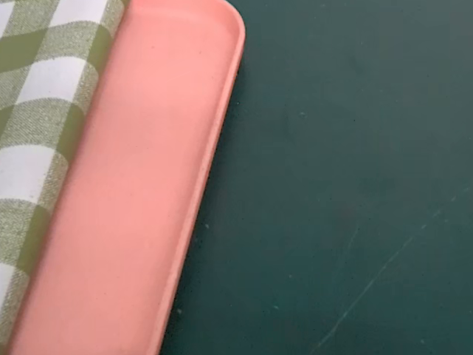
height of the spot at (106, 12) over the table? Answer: It's 0.7in up.
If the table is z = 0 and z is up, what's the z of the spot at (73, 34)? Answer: It's 0.7in up.
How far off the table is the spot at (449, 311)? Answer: Its height is 0.0in.
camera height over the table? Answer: It's 6.2in up.
